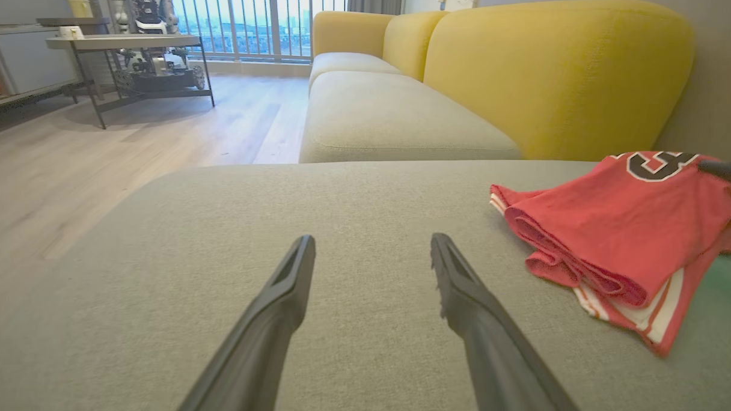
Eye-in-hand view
1. How far are the table at <124, 42> and the yellow backrest at <558, 67> from each other? Tell me briefly.
Close to 2.05 metres.
2. Tell which is farther away: the table at <124, 42> or the yellow backrest at <558, 67>. Tell me briefly.
The farther one is the table.
3. In this picture, how far from the camera is the spot at pixel <337, 45>? Tell me briefly.
It's about 2.66 metres away.
4. Can you tell how far the spot at pixel <421, 85> is from the camera? Tell me briefly.
It's 1.32 metres away.
5. Straight-line distance, the spot at pixel <76, 9> to the spot at pixel <230, 25>? Tell me briefly.
1.55 metres or so.
6. From the camera's point of view, which is nearer: the spot at pixel <76, 225> or the spot at pixel <76, 9>? Tell me briefly.
That would be the spot at pixel <76, 225>.
